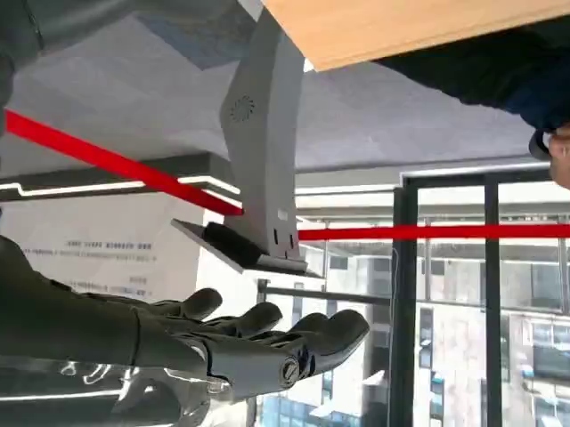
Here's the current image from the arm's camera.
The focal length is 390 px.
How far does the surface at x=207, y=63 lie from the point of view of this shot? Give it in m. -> The depth is 1.872 meters.
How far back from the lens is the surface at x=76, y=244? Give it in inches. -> The camera is 139.4 inches from the surface at x=76, y=244.
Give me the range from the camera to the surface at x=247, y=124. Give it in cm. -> I'd estimate 122.5 centimeters.
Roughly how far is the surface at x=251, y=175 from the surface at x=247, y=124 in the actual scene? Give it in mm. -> Estimated: 172 millimeters.
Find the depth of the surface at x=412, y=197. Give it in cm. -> It's 315.3 centimeters away.
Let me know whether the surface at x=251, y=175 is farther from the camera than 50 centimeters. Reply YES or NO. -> YES
